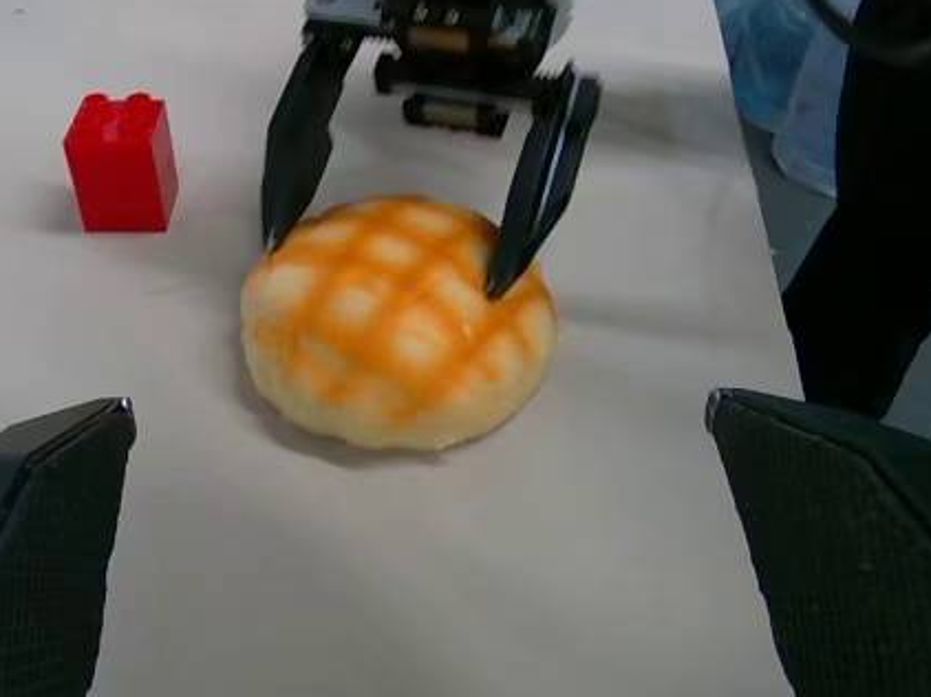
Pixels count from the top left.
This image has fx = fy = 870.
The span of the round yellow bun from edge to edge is 9 cm.
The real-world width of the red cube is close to 4 cm.
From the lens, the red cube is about 29 cm away.
